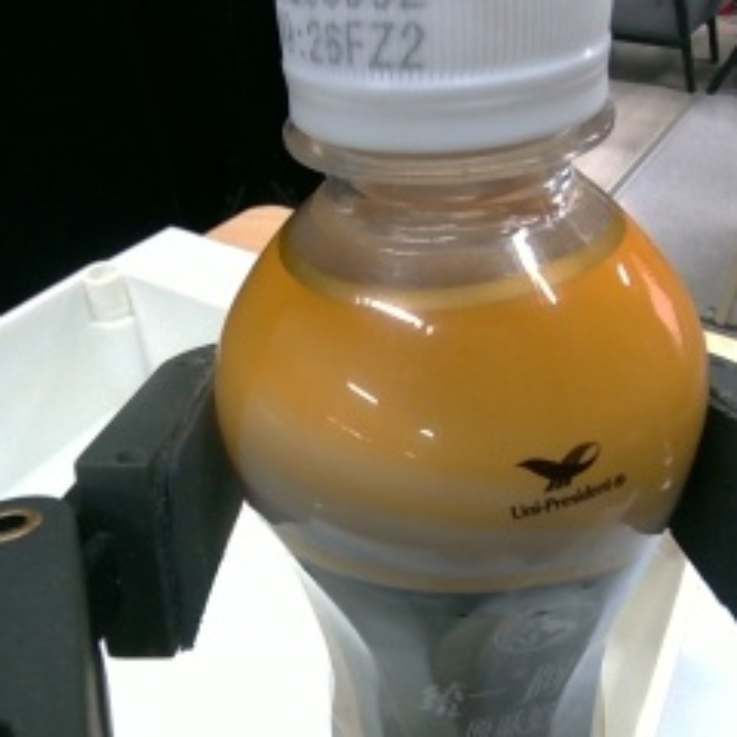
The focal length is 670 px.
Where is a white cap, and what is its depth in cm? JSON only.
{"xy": [419, 75], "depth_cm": 5.9}
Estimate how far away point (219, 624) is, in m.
0.267
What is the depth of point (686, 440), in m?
0.075
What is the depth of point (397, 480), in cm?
6.6
